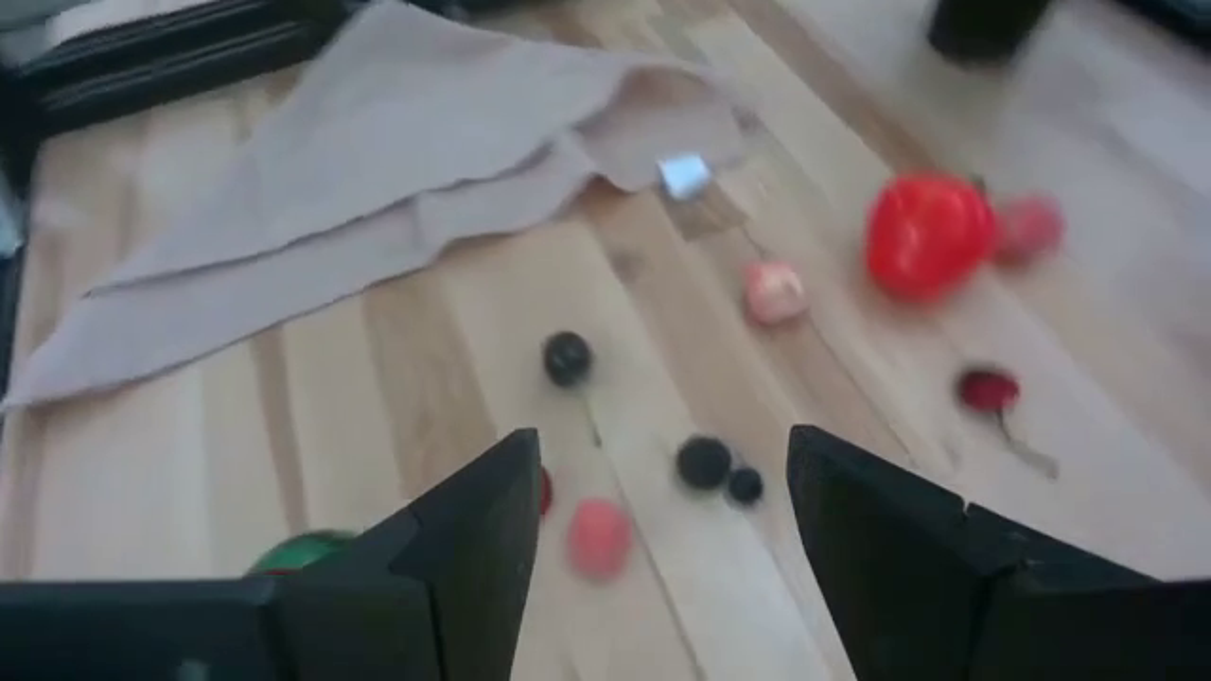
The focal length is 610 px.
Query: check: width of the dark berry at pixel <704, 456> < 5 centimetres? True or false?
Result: True.
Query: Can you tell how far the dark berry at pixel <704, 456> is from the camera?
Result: About 26.0 centimetres.
